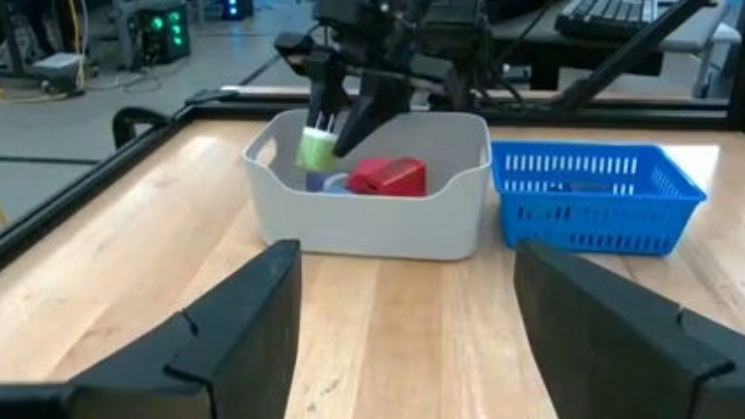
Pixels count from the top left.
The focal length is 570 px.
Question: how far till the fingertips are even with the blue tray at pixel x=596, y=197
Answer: 0.290 meters

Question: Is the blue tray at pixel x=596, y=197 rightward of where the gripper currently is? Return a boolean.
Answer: true

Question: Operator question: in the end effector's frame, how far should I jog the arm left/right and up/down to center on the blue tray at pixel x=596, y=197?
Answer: right: 0.170 meters, down: 0.116 meters

